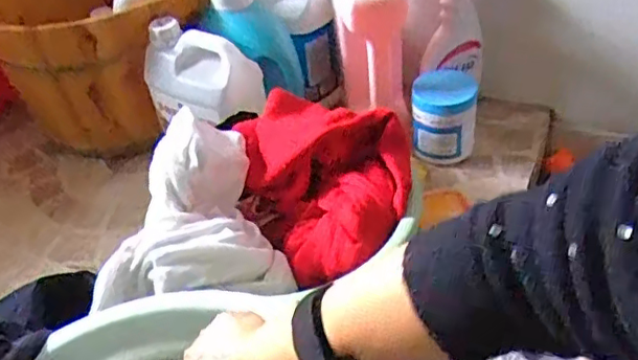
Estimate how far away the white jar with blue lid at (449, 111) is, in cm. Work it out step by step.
Endpoints: (444, 69), (444, 165)
Actual size ~ 13.6 cm
Size in the image = 165 - 69 = 96 px
Focal length ~ 620 px
Distance = focal length * actual size / size in the image = 620 * 13.6 / 96 = 87.8 cm
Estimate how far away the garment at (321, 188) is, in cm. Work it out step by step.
Endpoints: (300, 97), (300, 288)
Actual size ~ 22.1 cm
Size in the image = 288 - 97 = 191 px
Distance = focal length * actual size / size in the image = 620 * 22.1 / 191 = 71.7 cm
